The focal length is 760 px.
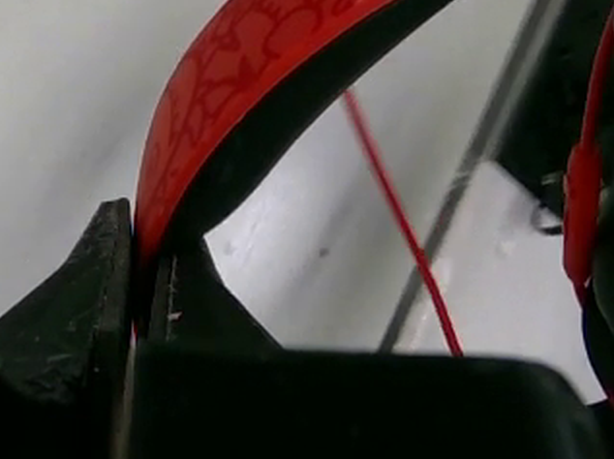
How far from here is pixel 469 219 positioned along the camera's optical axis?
19.56 inches

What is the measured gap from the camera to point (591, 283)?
201mm

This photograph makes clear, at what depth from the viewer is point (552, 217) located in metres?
0.53

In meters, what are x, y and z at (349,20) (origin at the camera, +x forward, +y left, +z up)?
(0.097, -0.005, 0.027)

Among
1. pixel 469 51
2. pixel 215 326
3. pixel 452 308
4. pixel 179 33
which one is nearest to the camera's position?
pixel 215 326

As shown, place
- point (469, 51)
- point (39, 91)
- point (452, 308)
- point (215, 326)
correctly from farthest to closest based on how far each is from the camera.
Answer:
point (469, 51)
point (452, 308)
point (39, 91)
point (215, 326)

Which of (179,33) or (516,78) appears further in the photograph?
(516,78)

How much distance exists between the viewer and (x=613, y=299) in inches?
7.48

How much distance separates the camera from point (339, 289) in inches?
17.52

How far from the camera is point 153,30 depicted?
40.0cm

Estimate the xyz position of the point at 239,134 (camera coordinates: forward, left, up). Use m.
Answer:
(0.106, 0.010, 0.013)

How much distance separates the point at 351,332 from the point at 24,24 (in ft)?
0.81

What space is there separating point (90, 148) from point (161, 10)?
90 millimetres

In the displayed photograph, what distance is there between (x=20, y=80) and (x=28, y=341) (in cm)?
31.0

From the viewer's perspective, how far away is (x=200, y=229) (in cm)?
11.7

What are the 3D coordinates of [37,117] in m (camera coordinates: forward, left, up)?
(0.361, 0.133, 0.055)

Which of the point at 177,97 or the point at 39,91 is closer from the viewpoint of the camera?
the point at 177,97

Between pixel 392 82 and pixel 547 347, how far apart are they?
0.19 meters

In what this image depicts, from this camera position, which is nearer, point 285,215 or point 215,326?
point 215,326

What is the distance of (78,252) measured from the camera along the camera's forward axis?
0.383ft

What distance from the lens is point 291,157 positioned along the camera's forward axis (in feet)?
1.43

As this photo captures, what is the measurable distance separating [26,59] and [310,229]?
0.599 ft

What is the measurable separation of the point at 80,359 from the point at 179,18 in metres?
0.36
